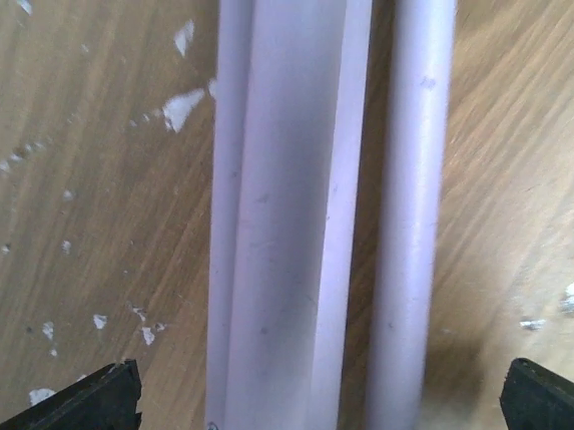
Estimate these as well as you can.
Question: left or right for the rod seen at (x=423, y=24)
Format: JSON
Answer: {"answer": "right"}

Question: How far should I advance the hand so its fingertips are level with the rod seen at (x=423, y=24), in cm? Format: JSON
Answer: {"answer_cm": 2.7}

Question: Using the camera on my hand, how far up or down is the rod seen at (x=423, y=24) from where I point, in cm? Format: JSON Use signs: + is up.
Answer: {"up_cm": 7.9}

